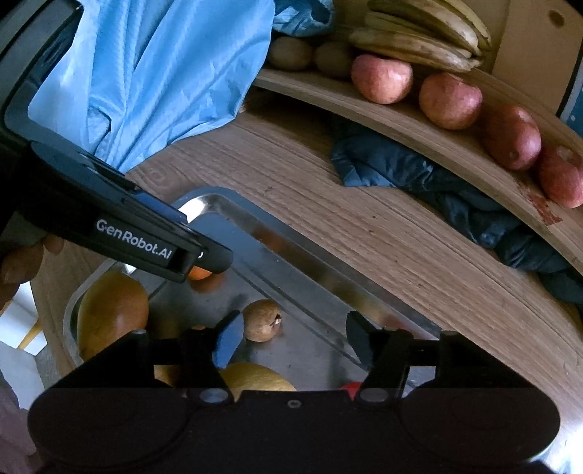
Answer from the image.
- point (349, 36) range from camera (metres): 0.22
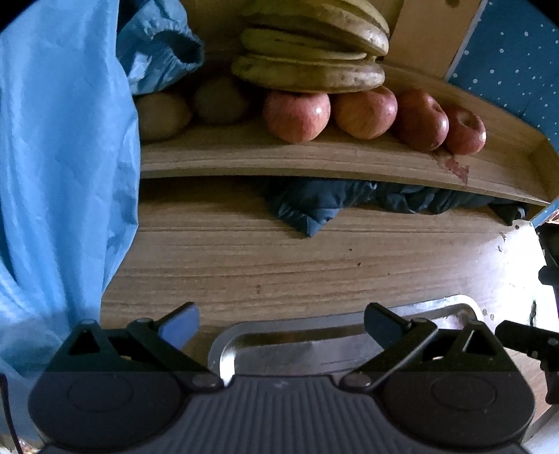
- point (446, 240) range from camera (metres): 0.28
